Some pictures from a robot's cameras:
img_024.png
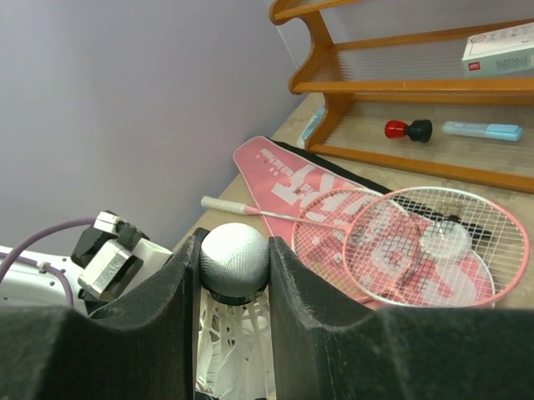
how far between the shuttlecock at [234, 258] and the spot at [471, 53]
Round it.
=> It comes to 0.51 metres.
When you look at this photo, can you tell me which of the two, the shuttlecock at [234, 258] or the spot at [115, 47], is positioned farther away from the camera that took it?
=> It would be the spot at [115, 47].
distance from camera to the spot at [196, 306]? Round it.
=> Roughly 0.11 metres.
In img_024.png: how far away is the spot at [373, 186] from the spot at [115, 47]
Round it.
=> It's about 0.58 metres.
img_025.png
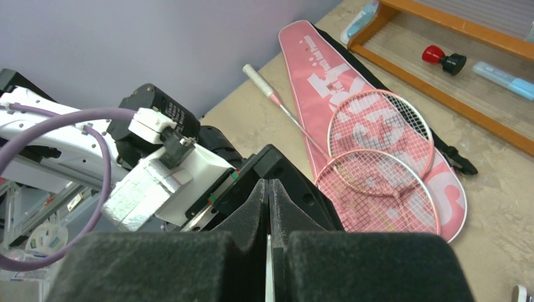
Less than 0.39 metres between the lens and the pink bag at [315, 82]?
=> no
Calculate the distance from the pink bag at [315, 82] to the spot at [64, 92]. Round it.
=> Estimated: 0.60 metres.
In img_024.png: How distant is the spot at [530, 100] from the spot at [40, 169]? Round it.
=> About 0.89 metres apart.
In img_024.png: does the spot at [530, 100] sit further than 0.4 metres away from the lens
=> yes
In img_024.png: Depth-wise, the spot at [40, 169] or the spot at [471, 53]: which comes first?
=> The nearer one is the spot at [471, 53].
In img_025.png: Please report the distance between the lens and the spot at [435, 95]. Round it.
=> It's roughly 0.55 metres from the lens.
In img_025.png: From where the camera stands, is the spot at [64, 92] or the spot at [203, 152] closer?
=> The spot at [203, 152] sits closer.
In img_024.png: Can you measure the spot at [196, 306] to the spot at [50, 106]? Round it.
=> Looks like 0.73 metres.
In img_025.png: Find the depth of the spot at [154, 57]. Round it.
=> Looks like 0.68 metres.
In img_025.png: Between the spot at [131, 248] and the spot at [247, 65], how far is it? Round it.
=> Straight line: 0.82 metres.
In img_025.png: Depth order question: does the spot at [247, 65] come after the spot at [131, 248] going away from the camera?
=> yes
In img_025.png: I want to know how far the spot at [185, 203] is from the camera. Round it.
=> The spot at [185, 203] sits about 0.19 metres away.
